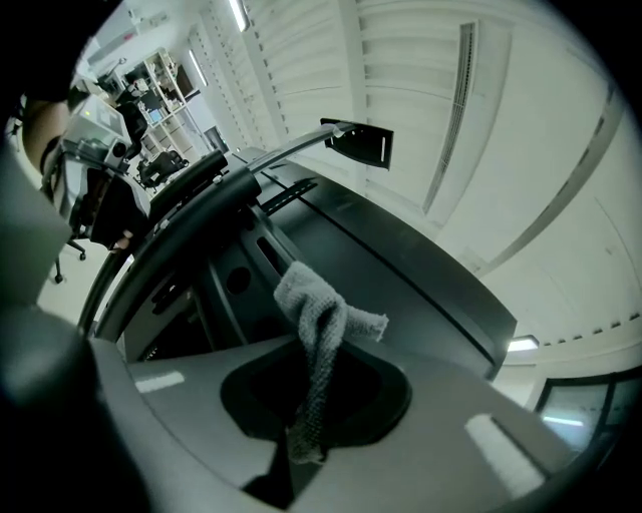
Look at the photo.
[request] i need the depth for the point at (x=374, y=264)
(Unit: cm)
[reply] 22.6
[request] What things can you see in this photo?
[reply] There is a grey cloth, dark machine-like equipment with a long bar, shelves, a chair, ceiling lights and a window.
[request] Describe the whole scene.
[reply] This is a tilted, wide-angle view of a bright indoor room with a white ceiling and strip lights. Dark equipment with a long bar fills the middle, and a crumpled grey cloth is in front of it. Shelves and a chair are in the background at the upper left, and part of a person seems to be at the left edge.
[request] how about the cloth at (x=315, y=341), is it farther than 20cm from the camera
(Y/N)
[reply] N.
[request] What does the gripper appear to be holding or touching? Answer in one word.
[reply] Cloth
